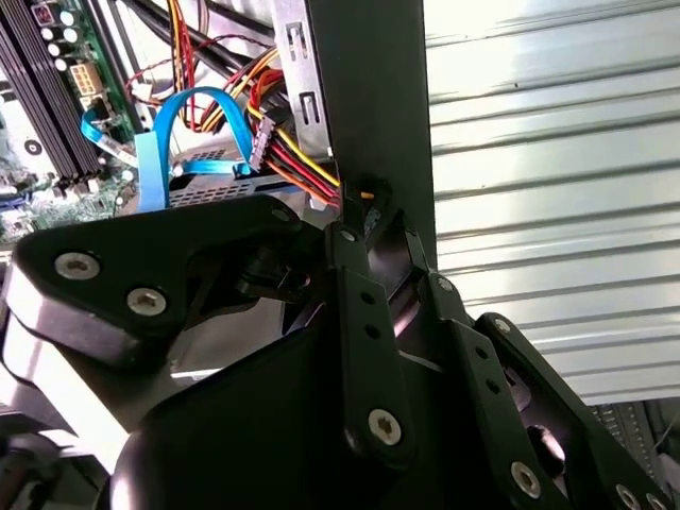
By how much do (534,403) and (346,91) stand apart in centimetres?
11.2

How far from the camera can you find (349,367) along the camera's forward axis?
7.2 centimetres

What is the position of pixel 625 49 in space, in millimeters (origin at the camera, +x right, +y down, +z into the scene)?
(203, -144, 294)

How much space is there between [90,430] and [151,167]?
3.62 inches

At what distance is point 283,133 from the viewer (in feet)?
0.495

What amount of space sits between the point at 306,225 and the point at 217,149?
20.4 cm

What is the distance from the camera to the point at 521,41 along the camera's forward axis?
29.2cm

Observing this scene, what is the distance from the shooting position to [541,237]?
375 mm

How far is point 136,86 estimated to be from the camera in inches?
11.50

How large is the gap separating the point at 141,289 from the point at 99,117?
27.2cm

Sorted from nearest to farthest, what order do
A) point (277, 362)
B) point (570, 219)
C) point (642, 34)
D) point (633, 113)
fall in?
1. point (277, 362)
2. point (642, 34)
3. point (633, 113)
4. point (570, 219)

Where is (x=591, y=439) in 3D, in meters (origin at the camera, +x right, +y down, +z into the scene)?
(0.054, 0.040, 0.088)

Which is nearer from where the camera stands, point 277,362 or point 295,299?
point 277,362

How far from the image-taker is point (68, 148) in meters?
0.306

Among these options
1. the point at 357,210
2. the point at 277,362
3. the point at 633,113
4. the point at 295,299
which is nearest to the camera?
the point at 277,362

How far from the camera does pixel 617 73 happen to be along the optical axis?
0.302 m

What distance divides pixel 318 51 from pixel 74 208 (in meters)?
0.288

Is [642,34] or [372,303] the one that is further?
[642,34]

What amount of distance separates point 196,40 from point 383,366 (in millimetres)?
231

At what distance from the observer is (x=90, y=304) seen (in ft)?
0.211

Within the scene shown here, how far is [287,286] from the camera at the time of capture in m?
0.113

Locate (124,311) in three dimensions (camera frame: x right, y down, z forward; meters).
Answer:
(-0.034, 0.009, 0.066)
